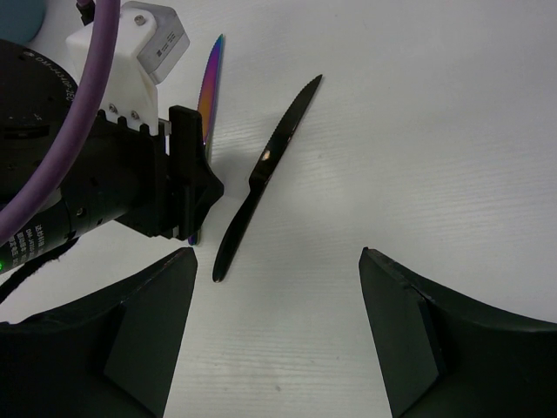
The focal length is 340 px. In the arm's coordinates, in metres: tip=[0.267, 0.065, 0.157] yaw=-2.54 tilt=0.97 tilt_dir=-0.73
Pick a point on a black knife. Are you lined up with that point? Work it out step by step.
Black knife: at (261, 174)
Going straight down, the gripper lands at: (338, 244)
Gap right in the picture ≈ -0.070 m
Gap up in the picture ≈ 0.065 m
Picture right, in the arm's axes = (cos(yaw), sin(yaw)) = (cos(-2.54), sin(-2.54)) = (-0.824, -0.566)
Picture up, in the arm's axes = (-sin(yaw), cos(yaw)) = (0.566, -0.824)
Move = gap right × picture right + gap up × picture up = -0.070 × (-0.824, -0.566) + 0.065 × (0.566, -0.824) = (0.094, -0.014) m
New position = tip + move = (0.267, 0.065) + (0.094, -0.014) = (0.361, 0.051) m
Length of the move = √(0.094² + (-0.014)²) = 0.095 m
Lined up (within 0.02 m)? 0.095 ≥ 0.02, so no
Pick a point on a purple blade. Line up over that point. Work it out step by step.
Purple blade: at (211, 87)
Going straight down, the gripper lands at: (338, 244)
Gap right in the picture ≈ -0.125 m
Gap up in the picture ≈ 0.157 m
Picture right, in the arm's axes = (cos(yaw), sin(yaw)) = (cos(-2.54), sin(-2.54)) = (-0.824, -0.566)
Picture up, in the arm's axes = (-sin(yaw), cos(yaw)) = (0.566, -0.824)
Move = gap right × picture right + gap up × picture up = -0.125 × (-0.824, -0.566) + 0.157 × (0.566, -0.824) = (0.192, -0.059) m
New position = tip + move = (0.267, 0.065) + (0.192, -0.059) = (0.459, 0.006) m
Length of the move = √(0.192² + (-0.059)²) = 0.201 m
Lined up to begin with (within 0.02 m)? 0.201 ≥ 0.02, so no
